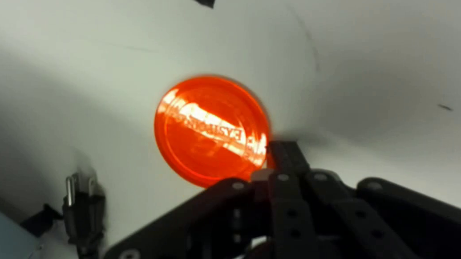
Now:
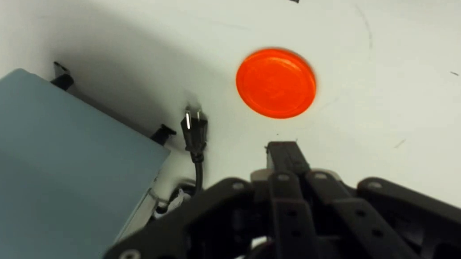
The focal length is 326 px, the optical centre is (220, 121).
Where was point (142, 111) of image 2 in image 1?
[20, 185]
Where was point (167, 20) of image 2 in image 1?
[50, 44]
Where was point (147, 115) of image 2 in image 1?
[27, 191]
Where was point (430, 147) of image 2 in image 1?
hidden
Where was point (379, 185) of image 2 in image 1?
on the gripper
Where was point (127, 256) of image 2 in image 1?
on the gripper
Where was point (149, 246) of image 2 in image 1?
on the gripper
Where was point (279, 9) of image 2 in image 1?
[191, 20]
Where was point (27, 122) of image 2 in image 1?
out of view
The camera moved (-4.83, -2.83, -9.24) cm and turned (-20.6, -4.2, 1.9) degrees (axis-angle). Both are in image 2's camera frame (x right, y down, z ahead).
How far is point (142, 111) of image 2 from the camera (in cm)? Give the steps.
In image 1: (20, 185)
Lens distortion: small
Corrected for the turn = (20, 185) rotated by (20.6, 4.2, -1.9) degrees = (53, 72)
Shift in x = 53 - 142 = -89 px
Pixels from centre = 53 - 220 = -167 px
Depth = (focal length * move right - pixels from centre * move ahead) / shift = (326 * (-4.83) - (-167) * (-9.24)) / (-89) = (-1574.58 - 1543.08) / (-89) = -3117.66 / (-89) = 35.0 cm
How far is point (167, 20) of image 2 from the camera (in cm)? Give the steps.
In image 1: (50, 44)
Lens distortion: small
Corrected for the turn = (50, 44) rotated by (20.6, 4.2, -1.9) degrees = (50, -85)
Shift in x = 50 - 167 = -117 px
Pixels from centre = 50 - 220 = -170 px
Depth = (focal length * move right - pixels from centre * move ahead) / shift = (326 * (-4.83) - (-170) * (-9.24)) / (-117) = (-1574.58 - 1570.8) / (-117) = -3145.38 / (-117) = 26.9 cm
